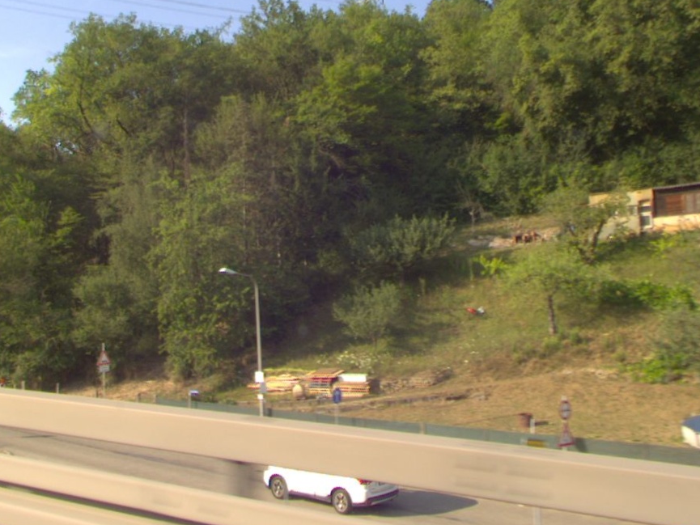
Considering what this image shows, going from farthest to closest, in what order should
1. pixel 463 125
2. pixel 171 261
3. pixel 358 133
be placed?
pixel 463 125 → pixel 358 133 → pixel 171 261

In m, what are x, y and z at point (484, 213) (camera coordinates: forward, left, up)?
(61.71, -10.08, 3.60)

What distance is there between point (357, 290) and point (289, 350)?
786 cm

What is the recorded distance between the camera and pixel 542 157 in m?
63.5

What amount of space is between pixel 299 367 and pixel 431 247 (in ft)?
37.7

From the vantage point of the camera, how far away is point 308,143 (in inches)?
2091

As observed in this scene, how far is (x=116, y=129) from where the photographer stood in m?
62.5

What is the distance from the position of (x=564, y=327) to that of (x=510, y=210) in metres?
20.1

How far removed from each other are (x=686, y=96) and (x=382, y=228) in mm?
23320

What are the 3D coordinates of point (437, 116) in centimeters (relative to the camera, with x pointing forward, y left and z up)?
(6603, -705, 1154)

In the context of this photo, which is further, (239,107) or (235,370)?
(239,107)

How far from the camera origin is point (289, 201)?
50898mm

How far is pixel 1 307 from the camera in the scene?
162 ft

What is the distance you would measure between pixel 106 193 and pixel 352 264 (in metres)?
21.8

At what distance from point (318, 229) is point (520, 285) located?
14055 mm

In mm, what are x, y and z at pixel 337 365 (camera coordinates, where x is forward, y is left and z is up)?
(43167, 708, -5363)

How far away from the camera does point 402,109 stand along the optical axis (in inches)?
2500

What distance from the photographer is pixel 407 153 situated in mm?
63834

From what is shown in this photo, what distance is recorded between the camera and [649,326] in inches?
1579

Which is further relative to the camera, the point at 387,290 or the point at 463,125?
the point at 463,125

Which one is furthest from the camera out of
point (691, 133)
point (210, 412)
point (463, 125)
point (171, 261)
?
point (463, 125)

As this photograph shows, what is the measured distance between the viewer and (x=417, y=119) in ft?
221

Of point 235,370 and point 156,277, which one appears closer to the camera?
point 235,370
